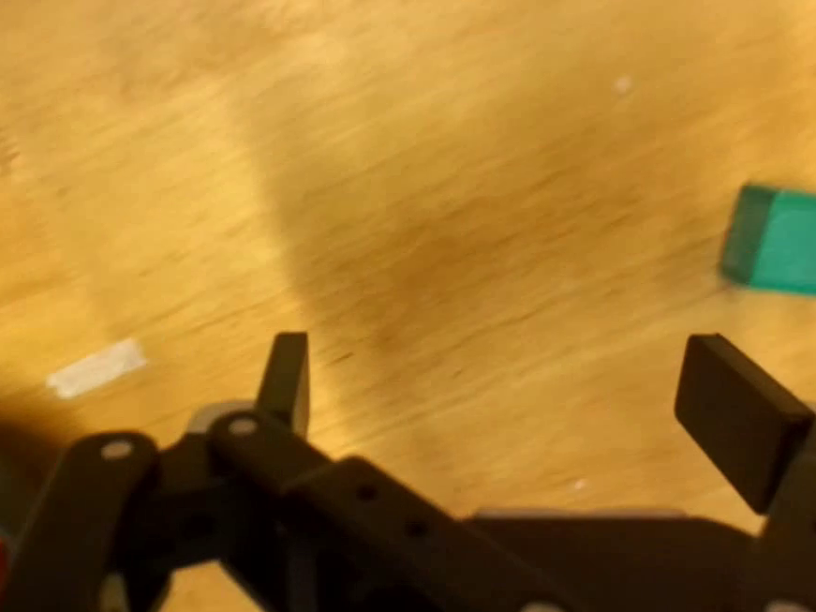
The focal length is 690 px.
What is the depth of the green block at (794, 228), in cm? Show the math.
Actual size ≈ 3.4 cm
Opposite edges: (782, 290), (802, 192)
Size in the image = √((802 - 782)² + (290 - 192)²) = 100 px
Distance = focal length × actual size / size in the image = 690 × 3.4 / 100 = 23.5 cm
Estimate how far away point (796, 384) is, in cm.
27.6
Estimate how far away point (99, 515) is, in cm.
9.1
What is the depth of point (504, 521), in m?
0.096
